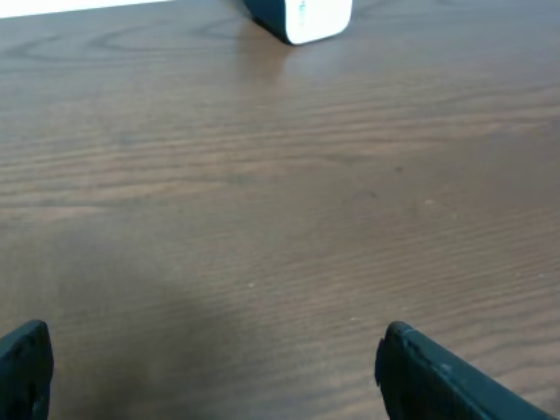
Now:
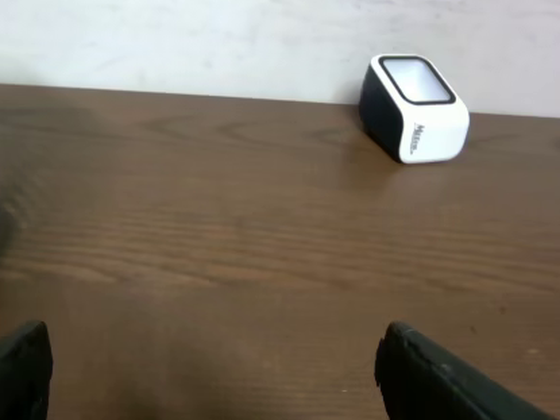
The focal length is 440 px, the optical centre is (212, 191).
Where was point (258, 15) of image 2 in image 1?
out of view
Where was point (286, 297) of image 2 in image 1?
[183, 205]
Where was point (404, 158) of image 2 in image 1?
[293, 39]
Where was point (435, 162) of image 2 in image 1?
[325, 38]
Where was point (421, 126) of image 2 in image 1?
[304, 0]
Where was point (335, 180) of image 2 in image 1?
[224, 74]
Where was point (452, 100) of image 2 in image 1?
out of view
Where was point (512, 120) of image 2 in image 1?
out of view
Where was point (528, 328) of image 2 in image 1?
[424, 182]
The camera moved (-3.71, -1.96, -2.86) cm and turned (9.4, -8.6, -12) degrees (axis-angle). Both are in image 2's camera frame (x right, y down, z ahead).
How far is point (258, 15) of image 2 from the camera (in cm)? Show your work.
In image 1: out of view, so can't triangulate
Estimated depth ~ 55.7 cm
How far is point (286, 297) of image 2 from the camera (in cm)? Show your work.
In image 1: (183, 205)
Lens distortion: small
Without the rotation = (183, 205) rotated by (-9.4, 8.6, 12) degrees = (239, 278)
Shift in x = 239 - 286 = -47 px
Pixels from centre = 239 - 212 = 27 px
Depth = (focal length * move right - pixels from centre * move ahead) / shift = (440 * (-3.71) - 27 * (-2.86)) / (-47) = (-1632.4 - (-77.22)) / (-47) = -1555.18 / (-47) = 33.1 cm
